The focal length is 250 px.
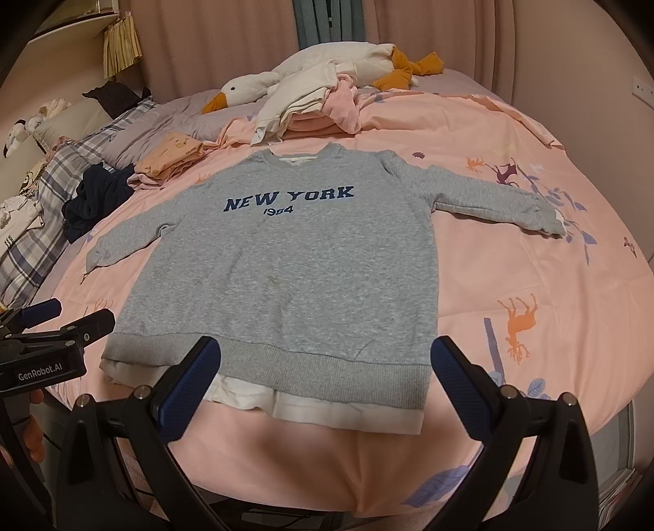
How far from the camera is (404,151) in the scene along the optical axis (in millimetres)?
465

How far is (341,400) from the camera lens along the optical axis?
18.0cm

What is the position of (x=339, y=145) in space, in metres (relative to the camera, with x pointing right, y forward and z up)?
(0.024, 0.482, 0.255)

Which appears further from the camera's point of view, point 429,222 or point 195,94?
point 195,94

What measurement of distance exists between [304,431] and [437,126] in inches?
27.07

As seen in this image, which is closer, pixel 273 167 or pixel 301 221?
pixel 301 221

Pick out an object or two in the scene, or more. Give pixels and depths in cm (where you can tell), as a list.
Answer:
- blue-and-white plaid pillow [42,233]
- crumpled navy garment [96,192]
- folded peach garment [173,155]: 51.9 cm
- pink animal-print duvet [531,262]: 25.7 cm
- orange beak [215,103]: 74.6 cm

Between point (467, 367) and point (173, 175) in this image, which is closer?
point (467, 367)

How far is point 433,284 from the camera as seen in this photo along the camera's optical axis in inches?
9.61

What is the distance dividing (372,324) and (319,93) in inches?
20.03

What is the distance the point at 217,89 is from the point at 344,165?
4.041ft

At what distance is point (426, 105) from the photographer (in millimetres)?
535

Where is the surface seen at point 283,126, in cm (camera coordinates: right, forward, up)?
(-11.2, 55.5, 35.5)

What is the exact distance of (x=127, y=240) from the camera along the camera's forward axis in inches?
15.57

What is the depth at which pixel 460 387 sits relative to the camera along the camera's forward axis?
0.076m

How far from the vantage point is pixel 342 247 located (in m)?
0.304

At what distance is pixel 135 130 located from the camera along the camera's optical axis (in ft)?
2.268

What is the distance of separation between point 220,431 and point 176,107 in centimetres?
137.6
